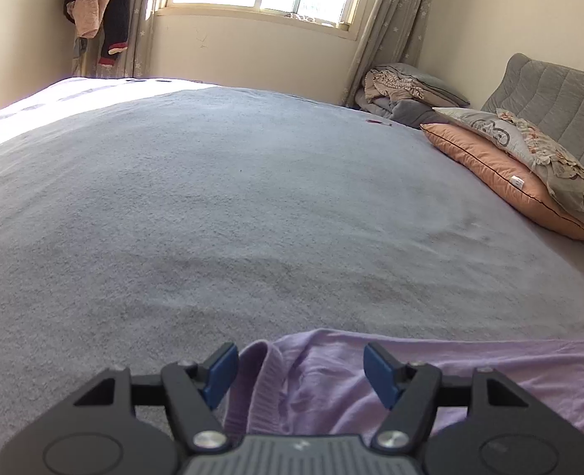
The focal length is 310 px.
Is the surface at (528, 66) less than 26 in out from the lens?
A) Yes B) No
B)
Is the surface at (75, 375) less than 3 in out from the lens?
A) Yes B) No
B)
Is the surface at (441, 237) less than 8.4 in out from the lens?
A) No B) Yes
A)
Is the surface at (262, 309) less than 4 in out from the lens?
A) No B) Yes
A)
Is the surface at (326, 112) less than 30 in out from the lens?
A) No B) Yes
A)
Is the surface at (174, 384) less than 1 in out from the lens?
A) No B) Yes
A)
